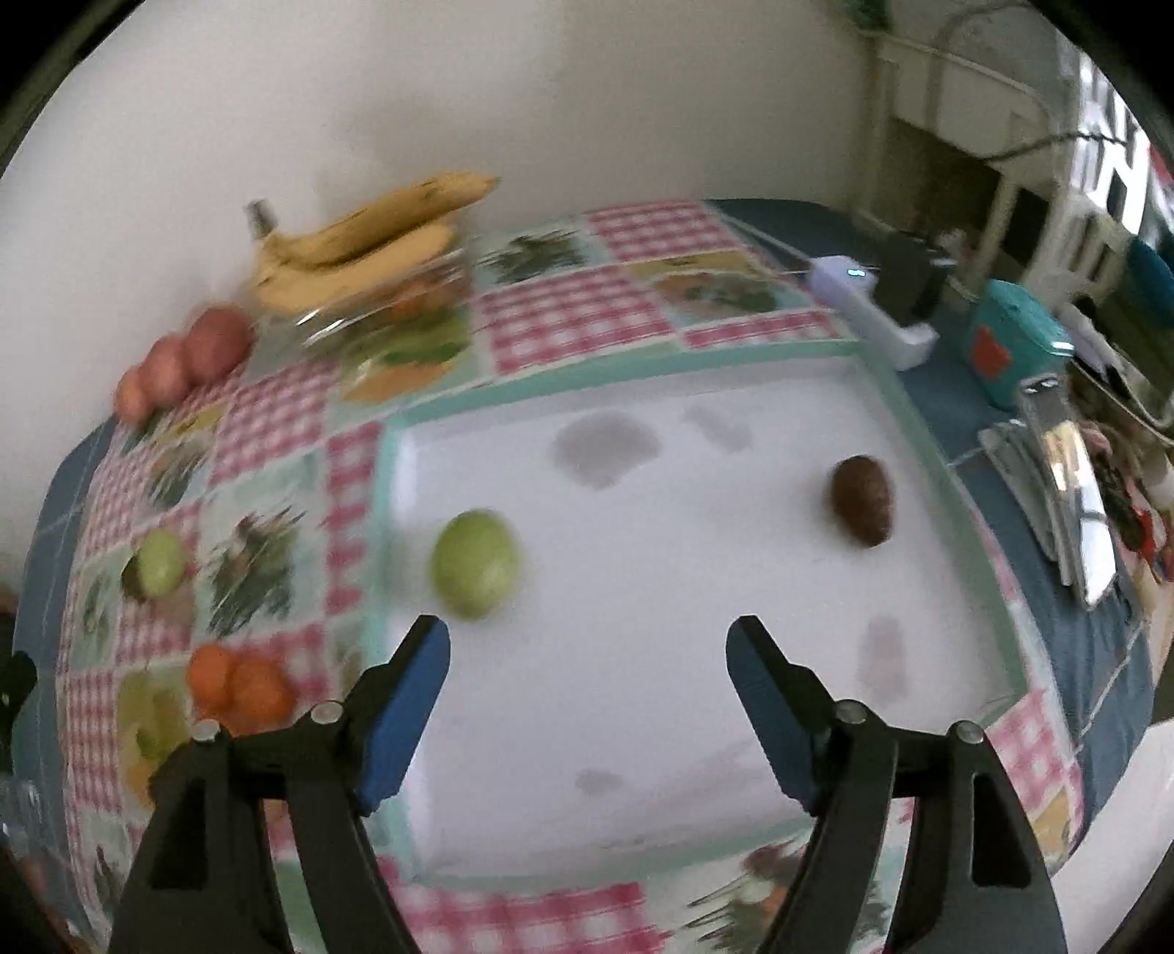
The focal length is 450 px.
**Question:** Which side edge of the image is the green fruit @ (x=475, y=555) not nearer to than the dark brown wrinkled fruit @ (x=862, y=494), right or left?
**Answer:** right

**Question:** To tow the dark brown wrinkled fruit @ (x=862, y=494) over to the green fruit @ (x=475, y=555), which way should the robot drag it, right or left?
**Answer:** left

